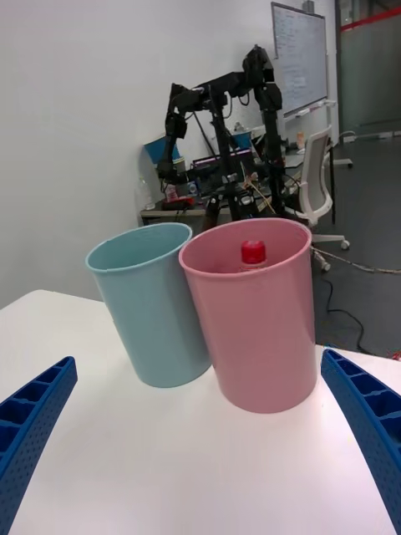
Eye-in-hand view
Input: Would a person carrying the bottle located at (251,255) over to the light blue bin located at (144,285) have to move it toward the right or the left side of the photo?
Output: left
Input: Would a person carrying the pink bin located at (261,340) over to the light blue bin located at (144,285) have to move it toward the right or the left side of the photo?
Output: left
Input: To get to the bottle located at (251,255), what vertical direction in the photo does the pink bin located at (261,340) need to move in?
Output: up
